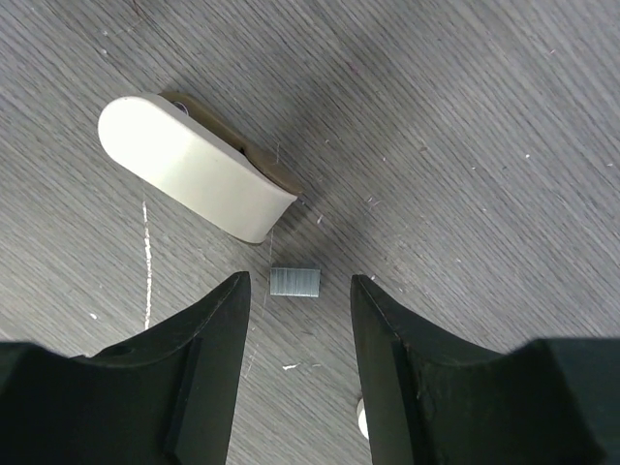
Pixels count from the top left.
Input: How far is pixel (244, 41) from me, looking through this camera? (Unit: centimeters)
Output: It's 14.0 cm away.
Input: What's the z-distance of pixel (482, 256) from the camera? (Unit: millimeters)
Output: The depth is 160 mm.
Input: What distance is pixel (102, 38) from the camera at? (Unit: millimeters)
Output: Looks like 142 mm.
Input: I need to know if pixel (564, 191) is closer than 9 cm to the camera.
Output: No
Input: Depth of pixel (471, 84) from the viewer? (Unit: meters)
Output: About 0.142 m.
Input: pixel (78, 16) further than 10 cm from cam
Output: Yes
